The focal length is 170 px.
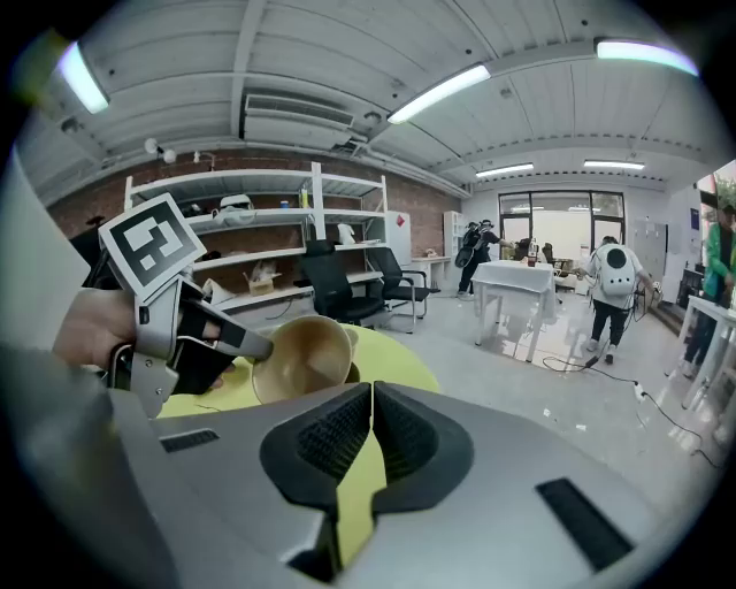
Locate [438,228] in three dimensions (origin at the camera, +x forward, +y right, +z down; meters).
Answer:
(4.292, 1.715, -1.820)

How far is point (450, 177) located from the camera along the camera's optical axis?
4020 mm

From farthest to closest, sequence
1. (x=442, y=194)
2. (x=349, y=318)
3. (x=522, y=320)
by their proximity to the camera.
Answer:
(x=442, y=194) > (x=522, y=320) > (x=349, y=318)

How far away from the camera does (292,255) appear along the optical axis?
2280 millimetres

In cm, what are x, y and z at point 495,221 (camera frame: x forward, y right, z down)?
(433.2, 359.1, -224.4)

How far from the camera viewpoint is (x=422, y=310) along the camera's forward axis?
2.633 meters

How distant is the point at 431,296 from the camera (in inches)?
132.44

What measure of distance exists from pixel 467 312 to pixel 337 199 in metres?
2.656

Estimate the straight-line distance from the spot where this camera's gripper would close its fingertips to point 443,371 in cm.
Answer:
145.1

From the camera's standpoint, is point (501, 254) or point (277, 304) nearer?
point (277, 304)

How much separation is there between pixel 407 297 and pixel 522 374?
51.38 inches

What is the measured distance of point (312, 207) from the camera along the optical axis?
214.9 centimetres

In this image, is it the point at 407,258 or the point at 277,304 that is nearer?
the point at 277,304

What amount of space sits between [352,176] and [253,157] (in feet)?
5.142

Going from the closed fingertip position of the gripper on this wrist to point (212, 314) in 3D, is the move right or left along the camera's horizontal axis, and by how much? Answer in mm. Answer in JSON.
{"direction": "left", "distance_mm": 134}

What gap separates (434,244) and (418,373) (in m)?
4.471

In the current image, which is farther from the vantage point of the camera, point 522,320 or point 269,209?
point 522,320

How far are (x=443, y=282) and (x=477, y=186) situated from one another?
137.81 inches

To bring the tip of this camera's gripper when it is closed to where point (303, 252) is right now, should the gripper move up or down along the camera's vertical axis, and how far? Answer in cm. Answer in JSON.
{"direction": "up", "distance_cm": 53.7}

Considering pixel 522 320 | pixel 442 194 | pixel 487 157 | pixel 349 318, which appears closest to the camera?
pixel 349 318

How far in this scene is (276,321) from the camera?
2112 mm

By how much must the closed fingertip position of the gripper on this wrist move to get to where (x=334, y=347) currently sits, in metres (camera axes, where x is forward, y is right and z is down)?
(0.107, -0.044, 0.012)

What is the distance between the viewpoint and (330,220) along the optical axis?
2.349 metres

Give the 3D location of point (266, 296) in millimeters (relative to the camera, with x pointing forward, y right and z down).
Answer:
(1623, -1104, -8)

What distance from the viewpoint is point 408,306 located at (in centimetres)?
284.6

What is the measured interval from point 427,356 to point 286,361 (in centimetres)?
154.0

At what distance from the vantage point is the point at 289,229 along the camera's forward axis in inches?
86.27
